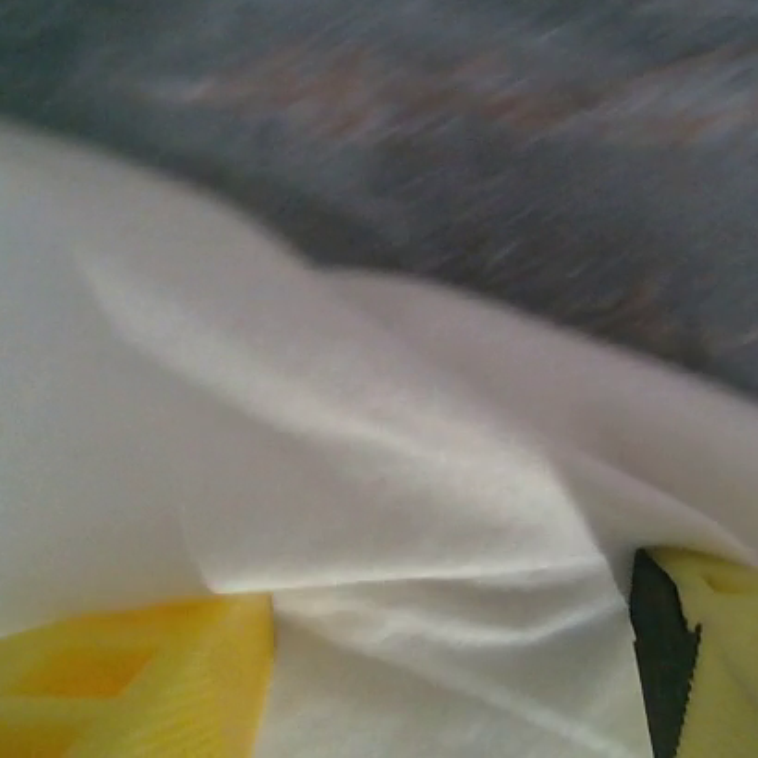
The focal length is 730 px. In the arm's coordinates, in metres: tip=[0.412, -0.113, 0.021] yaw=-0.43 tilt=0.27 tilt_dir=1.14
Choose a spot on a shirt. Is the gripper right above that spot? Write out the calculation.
Shirt: pixel (322, 424)
Going straight down, the gripper lands at: (451, 566)
Error right in the image ~ -0.016 m
Error up in the image ~ 0.021 m
Image right, in the arm's axes = (cos(yaw), sin(yaw)) = (cos(-0.43), sin(-0.43)) = (0.909, -0.417)
Image up, in the arm's axes = (-sin(yaw), cos(yaw)) = (0.417, 0.909)
Move = error right * image right + error up * image up = -0.016 * (0.909, -0.417) + 0.021 * (0.417, 0.909) = (-0.006, 0.026) m
New position = tip + move = (0.412, -0.113) + (-0.006, 0.026) = (0.406, -0.087) m
Distance to move = sqrt((-0.006)**2 + 0.026**2) = 0.027 m
Lined up (within 0.02 m)? 0.027 >= 0.02, so no
